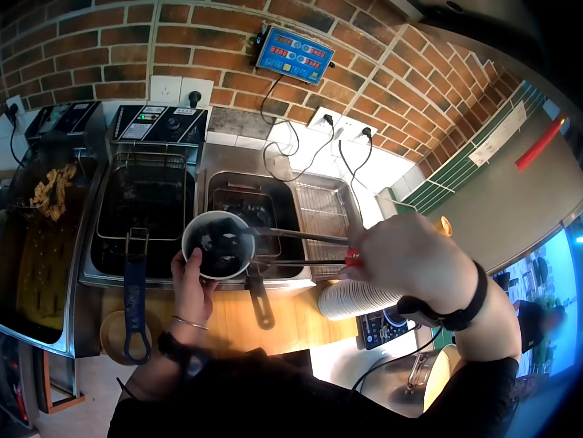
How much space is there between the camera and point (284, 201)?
2.250 feet

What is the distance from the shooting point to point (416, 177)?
99.8 cm

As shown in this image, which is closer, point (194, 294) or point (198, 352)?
point (198, 352)

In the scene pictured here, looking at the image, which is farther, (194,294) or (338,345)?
(338,345)

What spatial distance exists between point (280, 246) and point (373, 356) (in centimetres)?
58.4

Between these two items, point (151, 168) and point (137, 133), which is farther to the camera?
point (151, 168)

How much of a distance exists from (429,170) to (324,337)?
2.905 feet

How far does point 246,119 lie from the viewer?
63.9 cm

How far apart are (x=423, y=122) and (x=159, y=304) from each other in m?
1.113

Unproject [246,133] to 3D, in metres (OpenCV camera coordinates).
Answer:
(-0.142, -0.283, 0.690)

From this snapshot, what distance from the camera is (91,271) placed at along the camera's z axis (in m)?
0.308

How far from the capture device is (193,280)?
30.5 centimetres

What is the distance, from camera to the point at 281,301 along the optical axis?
65.9 centimetres

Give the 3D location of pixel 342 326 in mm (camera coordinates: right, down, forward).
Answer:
(184, 366, 696)

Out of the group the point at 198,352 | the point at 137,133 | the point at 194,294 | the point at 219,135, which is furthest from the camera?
the point at 219,135

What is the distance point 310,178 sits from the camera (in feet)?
3.097

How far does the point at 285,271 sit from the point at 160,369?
452mm

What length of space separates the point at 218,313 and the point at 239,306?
6.5 cm

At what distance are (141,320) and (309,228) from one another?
69.4 cm

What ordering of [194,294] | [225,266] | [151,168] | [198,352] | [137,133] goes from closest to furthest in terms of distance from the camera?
[198,352]
[194,294]
[225,266]
[137,133]
[151,168]

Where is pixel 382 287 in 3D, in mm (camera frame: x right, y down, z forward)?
(94, 68, 208)

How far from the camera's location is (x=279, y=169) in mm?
711

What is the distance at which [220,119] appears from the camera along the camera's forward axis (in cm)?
61.9
